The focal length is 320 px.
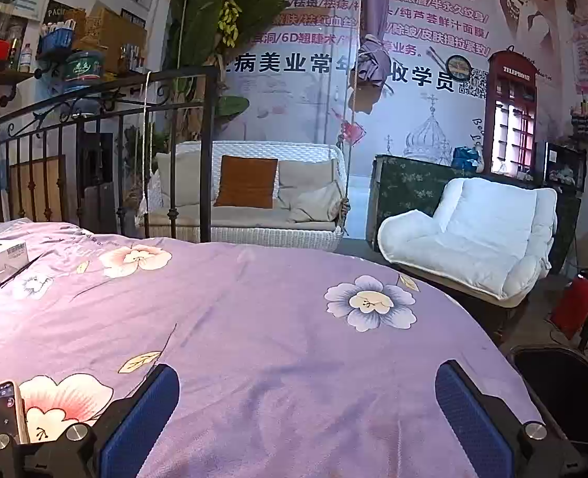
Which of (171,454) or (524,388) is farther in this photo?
(524,388)

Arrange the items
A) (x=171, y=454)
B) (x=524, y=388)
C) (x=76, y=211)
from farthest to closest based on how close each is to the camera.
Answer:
(x=76, y=211) > (x=524, y=388) > (x=171, y=454)

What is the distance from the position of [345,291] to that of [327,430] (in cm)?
28.2

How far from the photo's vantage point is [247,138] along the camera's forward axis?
2670 mm

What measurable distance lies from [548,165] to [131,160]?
3468 millimetres

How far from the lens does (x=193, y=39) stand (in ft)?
5.927

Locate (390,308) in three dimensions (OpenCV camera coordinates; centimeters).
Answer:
(13.9, 9.8, 44.1)

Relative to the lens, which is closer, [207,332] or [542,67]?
[207,332]

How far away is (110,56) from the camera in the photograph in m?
1.783

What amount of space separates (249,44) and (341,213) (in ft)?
6.396

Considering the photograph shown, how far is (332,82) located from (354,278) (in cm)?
241.4

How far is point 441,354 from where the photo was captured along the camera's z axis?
13.23 inches

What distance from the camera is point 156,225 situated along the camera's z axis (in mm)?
1522

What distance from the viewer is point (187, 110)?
222.4cm

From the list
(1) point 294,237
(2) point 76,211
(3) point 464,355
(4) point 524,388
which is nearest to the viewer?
(4) point 524,388

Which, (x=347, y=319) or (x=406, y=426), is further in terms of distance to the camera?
(x=347, y=319)

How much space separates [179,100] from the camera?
2232mm

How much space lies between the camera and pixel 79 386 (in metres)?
0.237

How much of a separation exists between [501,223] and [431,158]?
1.115 meters

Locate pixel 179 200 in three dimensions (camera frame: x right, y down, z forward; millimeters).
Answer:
(-713, -250, 1914)

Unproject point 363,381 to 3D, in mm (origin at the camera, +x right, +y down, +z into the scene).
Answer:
(70, 143, 295)

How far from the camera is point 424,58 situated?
7.592 feet

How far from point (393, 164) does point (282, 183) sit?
84.8cm
